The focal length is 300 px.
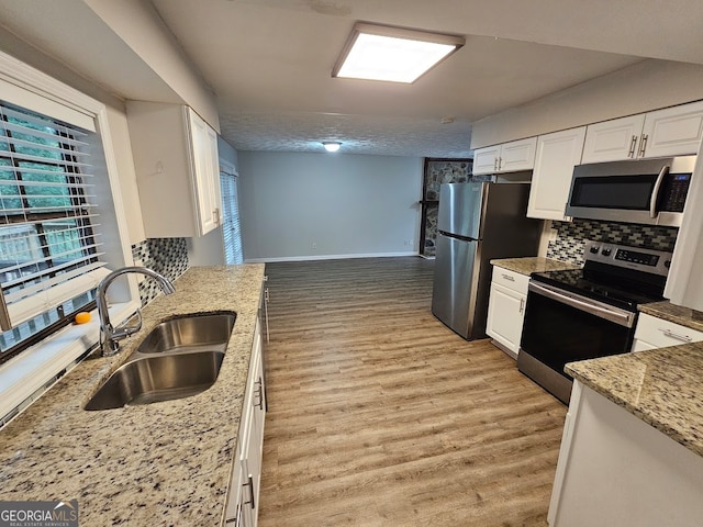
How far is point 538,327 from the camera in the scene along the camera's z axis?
2369 millimetres

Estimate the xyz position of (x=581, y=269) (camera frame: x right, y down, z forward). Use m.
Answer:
(1.90, 0.05, 2.47)

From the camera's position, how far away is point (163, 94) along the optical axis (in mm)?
1494

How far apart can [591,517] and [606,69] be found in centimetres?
242

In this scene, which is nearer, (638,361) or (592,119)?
(638,361)

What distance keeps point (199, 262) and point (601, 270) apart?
3.42 metres

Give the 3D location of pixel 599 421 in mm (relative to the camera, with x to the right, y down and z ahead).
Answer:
(874, 556, 1057)

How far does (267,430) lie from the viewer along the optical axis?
1.94 meters

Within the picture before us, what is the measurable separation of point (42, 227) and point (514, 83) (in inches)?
108

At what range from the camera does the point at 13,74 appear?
0.88m

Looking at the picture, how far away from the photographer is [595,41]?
1.14 m

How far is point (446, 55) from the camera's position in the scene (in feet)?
5.20

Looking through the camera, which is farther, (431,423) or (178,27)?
(431,423)

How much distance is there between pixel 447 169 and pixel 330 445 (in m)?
6.48

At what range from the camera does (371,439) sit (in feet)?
6.18

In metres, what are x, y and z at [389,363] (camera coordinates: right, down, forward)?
(0.34, 0.91, 2.72)

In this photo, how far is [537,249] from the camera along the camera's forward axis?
3002mm

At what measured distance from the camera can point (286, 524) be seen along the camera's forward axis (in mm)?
1401

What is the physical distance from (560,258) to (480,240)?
0.73m

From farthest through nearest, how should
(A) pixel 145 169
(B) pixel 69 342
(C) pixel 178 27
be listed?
(A) pixel 145 169
(C) pixel 178 27
(B) pixel 69 342

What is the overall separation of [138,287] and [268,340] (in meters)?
1.59

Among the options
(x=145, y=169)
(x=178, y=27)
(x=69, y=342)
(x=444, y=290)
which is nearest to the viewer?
(x=69, y=342)

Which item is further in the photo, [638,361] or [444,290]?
[444,290]
